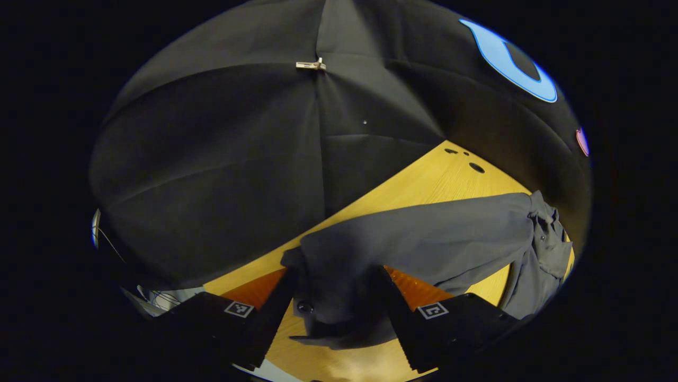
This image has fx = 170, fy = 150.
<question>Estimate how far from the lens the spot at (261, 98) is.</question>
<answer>353 mm</answer>
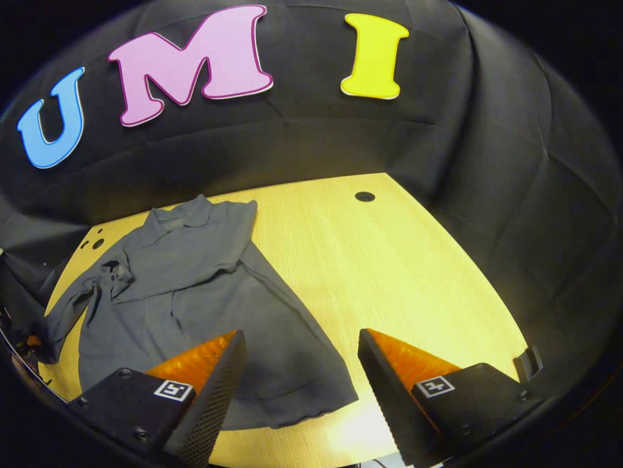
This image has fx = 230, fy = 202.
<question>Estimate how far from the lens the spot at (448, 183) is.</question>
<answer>666 mm</answer>
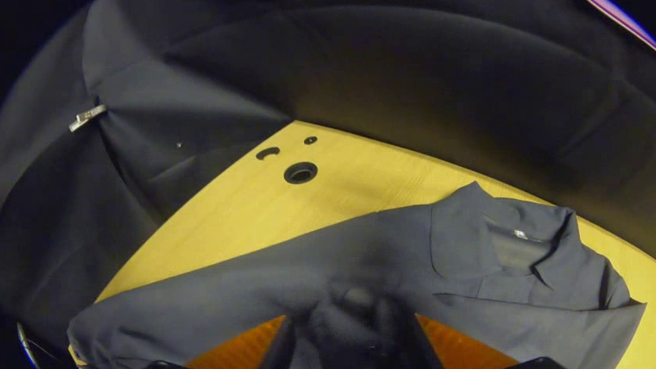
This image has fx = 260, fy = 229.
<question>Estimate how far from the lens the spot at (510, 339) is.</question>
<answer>159 mm</answer>
